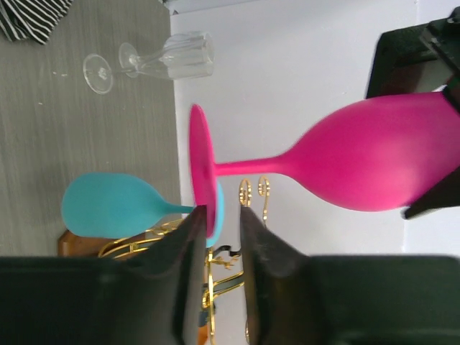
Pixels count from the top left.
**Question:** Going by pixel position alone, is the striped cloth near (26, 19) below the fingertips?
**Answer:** No.

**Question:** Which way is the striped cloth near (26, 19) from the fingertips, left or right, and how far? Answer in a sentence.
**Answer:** Compared with the fingertips, the striped cloth near (26, 19) sits off to the side by 255 mm left.

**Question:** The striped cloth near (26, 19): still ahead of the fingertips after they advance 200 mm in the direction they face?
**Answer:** Yes.

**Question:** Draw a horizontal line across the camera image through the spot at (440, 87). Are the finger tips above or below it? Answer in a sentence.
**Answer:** The finger tips appear below the spot at (440, 87) in the camera image.

